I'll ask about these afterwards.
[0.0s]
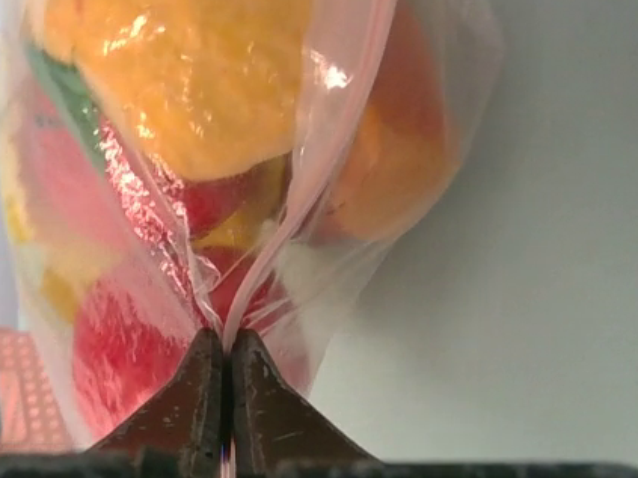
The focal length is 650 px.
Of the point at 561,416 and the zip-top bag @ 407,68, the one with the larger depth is the point at 561,416.
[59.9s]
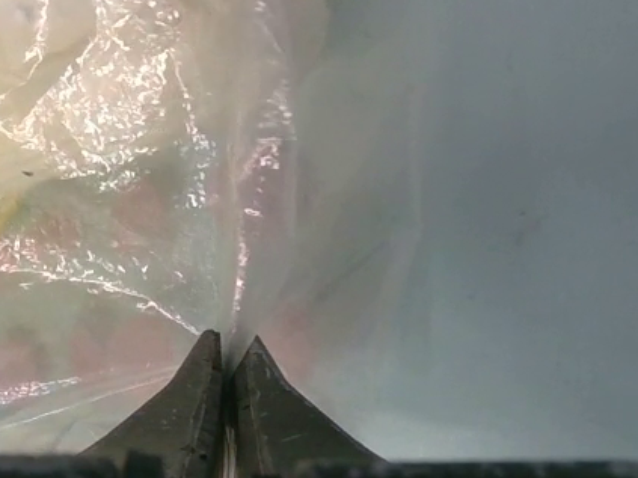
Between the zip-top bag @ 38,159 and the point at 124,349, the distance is 0.062 metres.
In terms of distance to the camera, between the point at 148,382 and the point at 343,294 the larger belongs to the point at 148,382.
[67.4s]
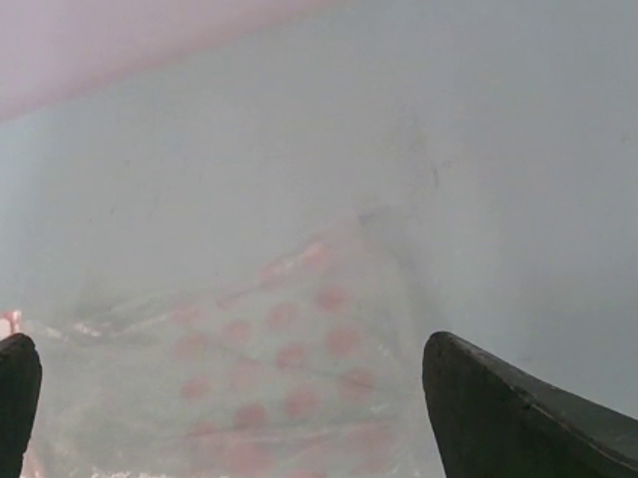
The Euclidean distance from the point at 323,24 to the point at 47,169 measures 0.371 metres.
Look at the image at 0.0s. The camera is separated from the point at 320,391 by 0.283 metres.
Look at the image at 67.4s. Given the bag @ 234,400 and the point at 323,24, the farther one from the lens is the point at 323,24.
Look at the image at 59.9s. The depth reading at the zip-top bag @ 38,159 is 0.181 metres.
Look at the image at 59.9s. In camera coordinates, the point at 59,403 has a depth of 0.200 metres.
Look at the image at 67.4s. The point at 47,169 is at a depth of 0.765 metres.
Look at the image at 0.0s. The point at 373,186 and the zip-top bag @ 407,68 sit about 0.030 metres from each other.
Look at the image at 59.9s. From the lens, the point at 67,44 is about 0.176 metres away.
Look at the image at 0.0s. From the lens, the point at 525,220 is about 0.207 metres away.
